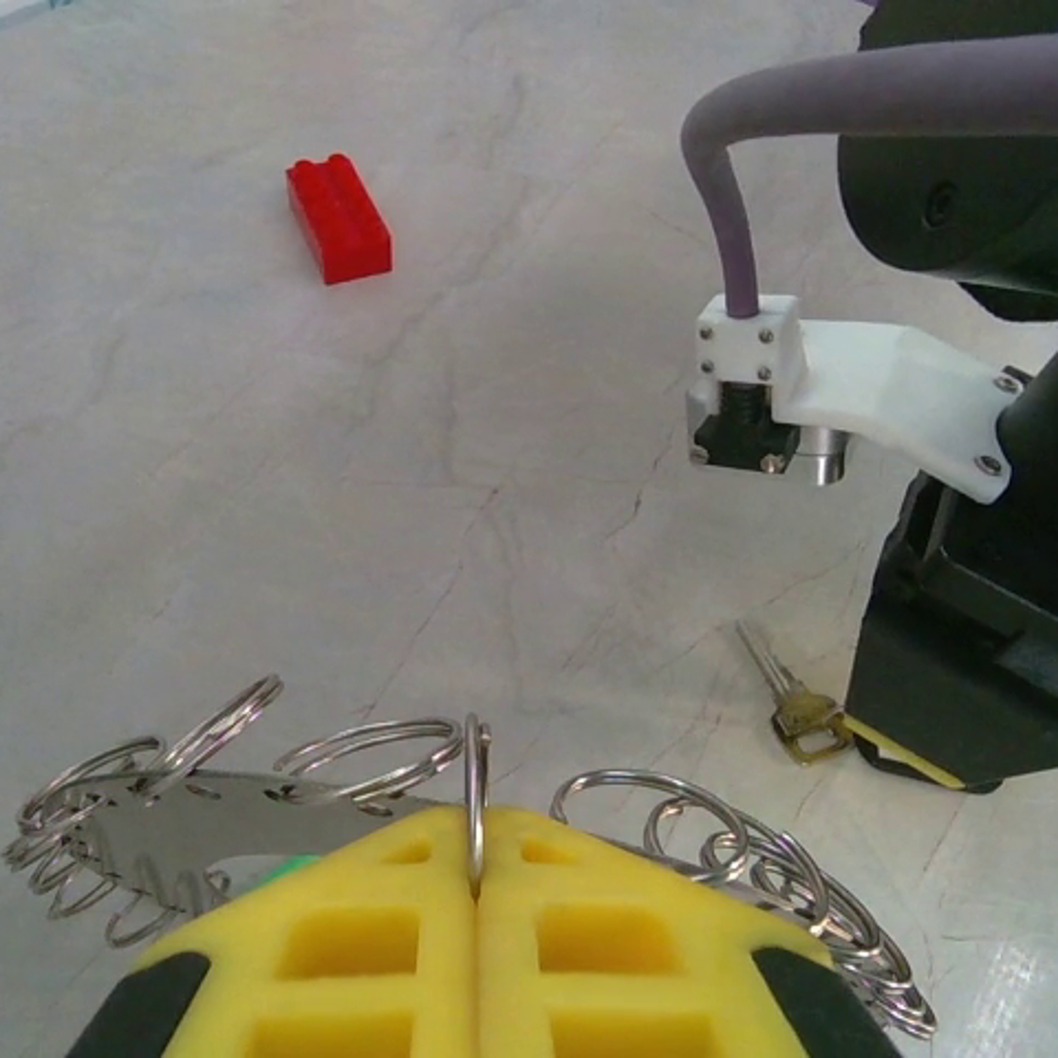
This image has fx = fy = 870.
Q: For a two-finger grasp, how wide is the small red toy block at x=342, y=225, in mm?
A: Maybe 34 millimetres.
